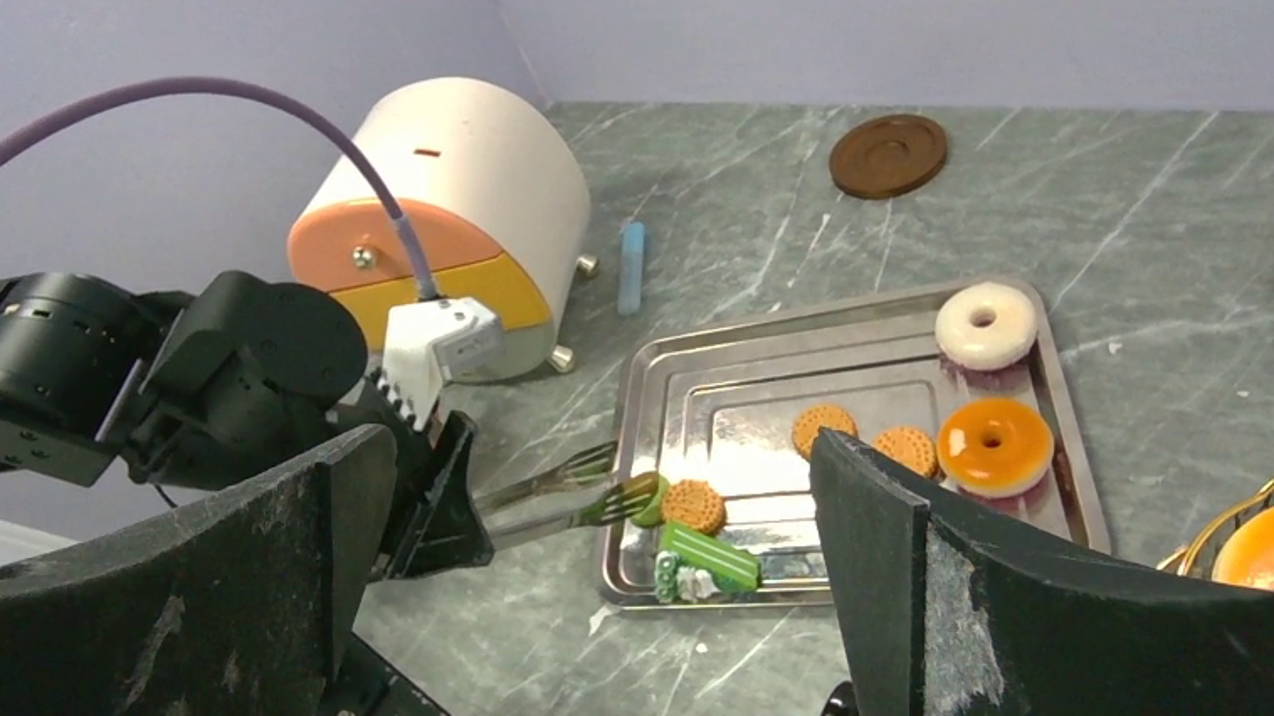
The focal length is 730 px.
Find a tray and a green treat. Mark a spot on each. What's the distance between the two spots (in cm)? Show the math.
Tray: pixel (721, 384), depth ≈ 63.7 cm
Green treat: pixel (711, 555), depth ≈ 51.4 cm
Difference in the image plane ≈ 11.8 cm
Depth difference = 63.7 - 51.4 = 12.3 cm
Total distance = √(difference in the image plane² + depth difference²) = √(11.8² + 12.3²) = 17.0 cm
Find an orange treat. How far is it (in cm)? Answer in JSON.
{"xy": [994, 441], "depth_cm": 48.6}
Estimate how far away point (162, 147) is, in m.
0.719
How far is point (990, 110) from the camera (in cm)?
70.2
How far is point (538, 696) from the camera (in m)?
0.535
